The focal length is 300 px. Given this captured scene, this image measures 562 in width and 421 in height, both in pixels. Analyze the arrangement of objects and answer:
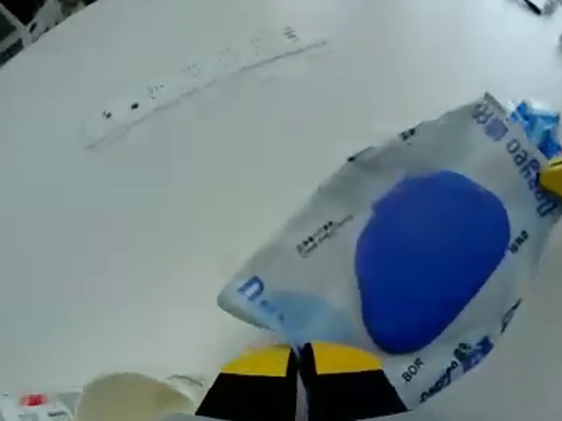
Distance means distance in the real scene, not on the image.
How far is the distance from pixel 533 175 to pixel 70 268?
13.73 inches

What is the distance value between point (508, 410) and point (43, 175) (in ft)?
1.57

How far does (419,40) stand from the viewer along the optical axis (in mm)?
315

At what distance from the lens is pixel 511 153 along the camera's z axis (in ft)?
0.47

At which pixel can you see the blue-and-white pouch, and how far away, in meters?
[413, 250], 0.127 meters

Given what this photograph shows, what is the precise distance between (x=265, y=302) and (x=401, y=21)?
42.2 centimetres

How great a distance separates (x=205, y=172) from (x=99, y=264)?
114 mm

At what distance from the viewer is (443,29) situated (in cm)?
33.5

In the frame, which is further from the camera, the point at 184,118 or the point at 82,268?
the point at 184,118

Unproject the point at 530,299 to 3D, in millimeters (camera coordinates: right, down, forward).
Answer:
(199, 69, 165)

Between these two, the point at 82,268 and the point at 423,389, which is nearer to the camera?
the point at 423,389

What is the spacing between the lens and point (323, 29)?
323 millimetres

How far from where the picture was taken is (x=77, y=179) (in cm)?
23.7

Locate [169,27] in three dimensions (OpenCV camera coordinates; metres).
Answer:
(-0.168, -0.273, 0.355)

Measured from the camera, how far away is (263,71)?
11.18 inches

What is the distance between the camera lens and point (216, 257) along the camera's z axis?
0.20m

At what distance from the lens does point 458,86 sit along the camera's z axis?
0.890 ft

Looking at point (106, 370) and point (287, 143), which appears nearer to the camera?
point (106, 370)
